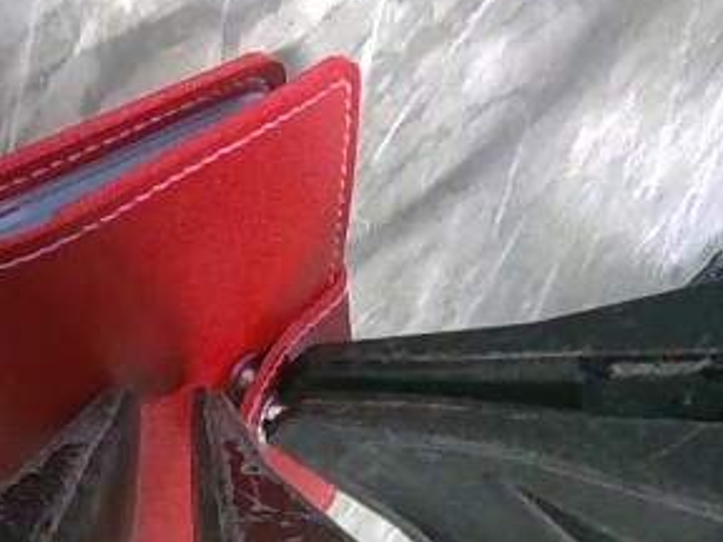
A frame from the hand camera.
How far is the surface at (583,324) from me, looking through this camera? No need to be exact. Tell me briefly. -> I'd say 16 cm.
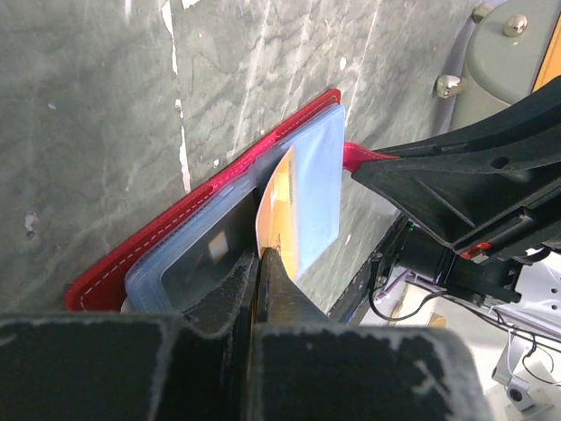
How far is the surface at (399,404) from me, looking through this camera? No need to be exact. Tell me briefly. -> I'd say 3 cm.
